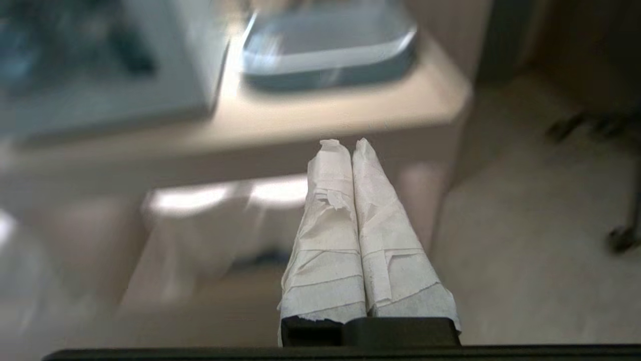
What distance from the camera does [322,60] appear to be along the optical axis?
55.9 cm

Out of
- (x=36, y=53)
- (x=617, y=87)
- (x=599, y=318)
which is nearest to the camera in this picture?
(x=36, y=53)

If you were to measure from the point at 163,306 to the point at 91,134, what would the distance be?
0.519 meters

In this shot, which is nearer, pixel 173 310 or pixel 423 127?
pixel 423 127

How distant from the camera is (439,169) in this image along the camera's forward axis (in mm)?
587

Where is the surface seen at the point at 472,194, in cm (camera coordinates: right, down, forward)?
(70.7, 6.4, 150.6)

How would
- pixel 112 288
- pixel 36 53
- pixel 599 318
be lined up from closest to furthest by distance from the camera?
pixel 36 53 → pixel 112 288 → pixel 599 318

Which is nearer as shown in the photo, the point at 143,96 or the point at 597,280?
the point at 143,96

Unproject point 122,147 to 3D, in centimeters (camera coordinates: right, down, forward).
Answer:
(-32.1, -5.5, 52.7)

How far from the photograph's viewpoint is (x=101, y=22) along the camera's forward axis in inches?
18.52

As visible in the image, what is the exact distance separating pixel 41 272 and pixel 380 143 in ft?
3.059

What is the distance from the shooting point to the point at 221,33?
2.345 feet

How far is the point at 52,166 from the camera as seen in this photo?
20.46 inches

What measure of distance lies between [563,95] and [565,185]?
81.2 cm

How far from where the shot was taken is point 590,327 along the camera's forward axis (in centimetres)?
107.9

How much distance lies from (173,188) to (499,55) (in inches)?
87.26

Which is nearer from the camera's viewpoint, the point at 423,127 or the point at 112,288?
the point at 423,127

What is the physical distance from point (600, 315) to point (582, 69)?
1414mm

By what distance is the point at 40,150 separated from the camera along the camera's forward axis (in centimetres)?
54.5

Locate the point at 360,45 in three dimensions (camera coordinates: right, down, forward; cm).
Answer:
(8.9, -29.8, 71.7)

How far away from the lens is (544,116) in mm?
1854

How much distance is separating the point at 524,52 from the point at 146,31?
245.1 cm

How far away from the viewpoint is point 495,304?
1.154 metres
